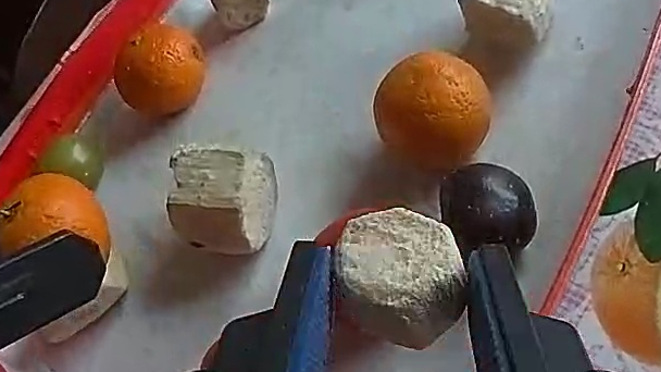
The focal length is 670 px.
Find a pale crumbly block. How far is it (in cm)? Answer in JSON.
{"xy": [402, 288], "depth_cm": 11.4}
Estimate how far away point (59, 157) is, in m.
0.23
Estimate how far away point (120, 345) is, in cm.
19.4
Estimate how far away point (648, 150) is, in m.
0.19
